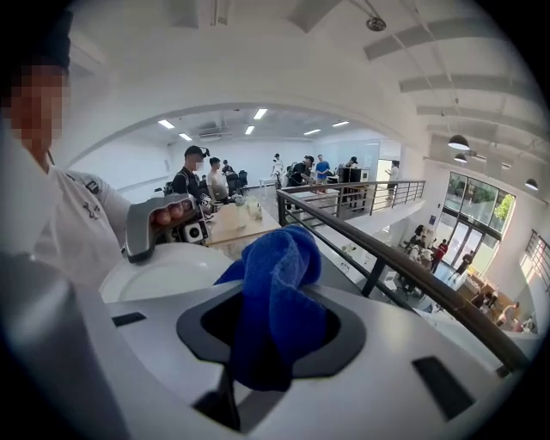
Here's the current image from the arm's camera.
What's the z-distance of the point at x=229, y=107 from the camera (metres)? 1.27
What depth does the camera see the point at x=238, y=231 at (metres)? 1.36
Say how much deeper the point at x=362, y=125 sits than the point at x=284, y=100. [metres] 0.60
What distance separates the point at x=380, y=284 from the camera (metres)? 0.59
At what distance from the camera does the point at x=247, y=223 appear (metres)? 1.52
What's the 3D distance the point at x=284, y=100 to the point at x=362, y=125 (metres)? 1.72
